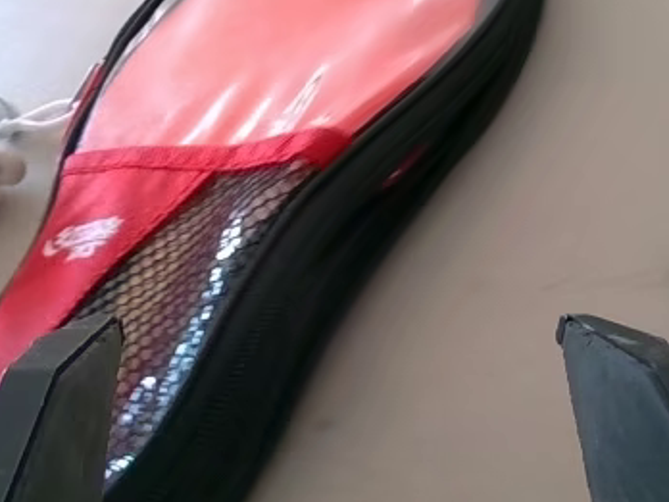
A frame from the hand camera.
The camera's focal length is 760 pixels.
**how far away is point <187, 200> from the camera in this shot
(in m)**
approximately 0.212 meters

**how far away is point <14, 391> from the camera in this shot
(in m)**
approximately 0.090 meters

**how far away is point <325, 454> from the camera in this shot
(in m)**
approximately 0.171 meters

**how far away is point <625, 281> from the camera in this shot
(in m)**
approximately 0.169 meters

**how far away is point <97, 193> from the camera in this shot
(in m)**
approximately 0.239 meters

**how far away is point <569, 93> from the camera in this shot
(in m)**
approximately 0.213 meters

